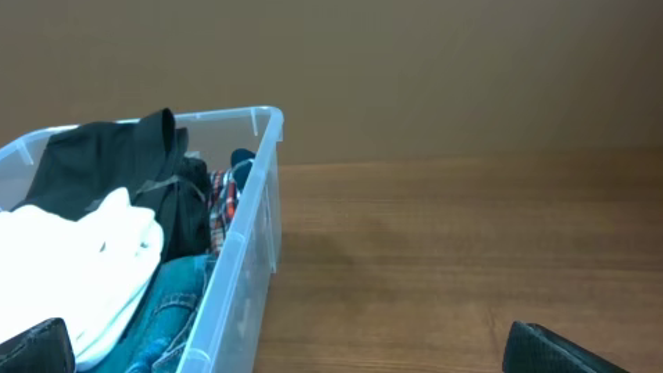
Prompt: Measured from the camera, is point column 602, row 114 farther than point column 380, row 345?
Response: yes

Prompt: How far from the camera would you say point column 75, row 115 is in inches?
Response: roughly 24.8 in

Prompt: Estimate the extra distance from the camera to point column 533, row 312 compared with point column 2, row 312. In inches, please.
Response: roughly 5.6 in

